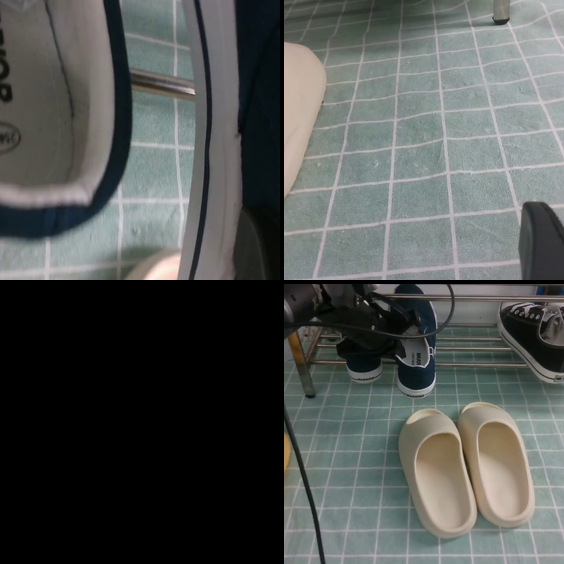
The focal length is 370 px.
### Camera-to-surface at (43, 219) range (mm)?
Roughly 79 mm from the viewpoint.

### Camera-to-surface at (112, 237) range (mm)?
Roughly 248 mm from the viewpoint.

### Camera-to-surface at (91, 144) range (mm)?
Roughly 100 mm from the viewpoint.

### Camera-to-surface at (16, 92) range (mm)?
Roughly 126 mm from the viewpoint.

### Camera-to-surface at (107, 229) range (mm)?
Roughly 247 mm from the viewpoint.

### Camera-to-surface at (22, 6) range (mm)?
Roughly 130 mm from the viewpoint.

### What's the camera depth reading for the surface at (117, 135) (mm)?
I'd say 102 mm.

